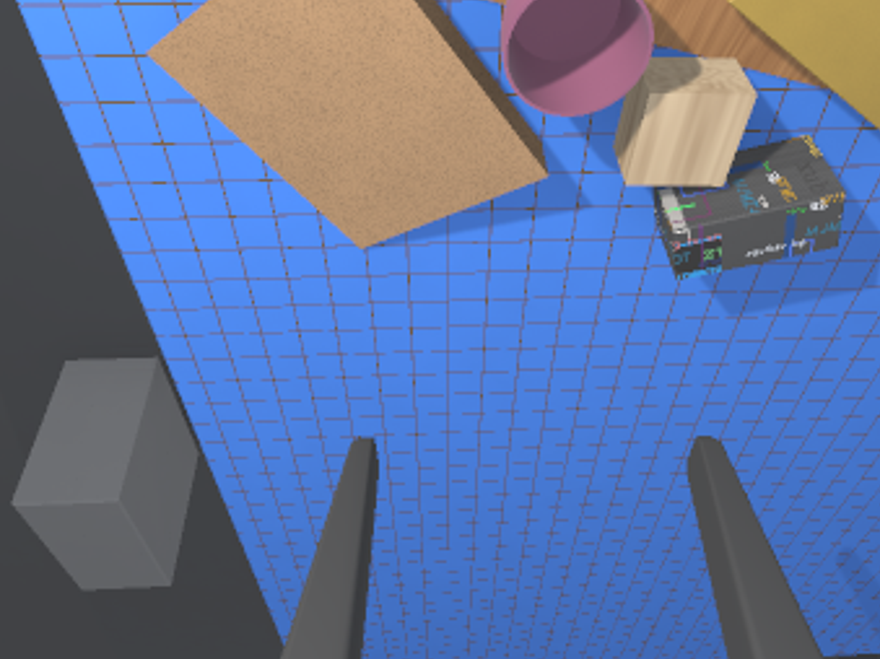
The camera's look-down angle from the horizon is 42°.
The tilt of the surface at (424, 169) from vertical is 77°.
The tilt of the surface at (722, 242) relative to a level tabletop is 0°.
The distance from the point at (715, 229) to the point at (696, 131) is 40 millimeters.
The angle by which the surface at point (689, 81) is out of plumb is 2°.
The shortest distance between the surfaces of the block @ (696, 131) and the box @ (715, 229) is 5 millimeters.
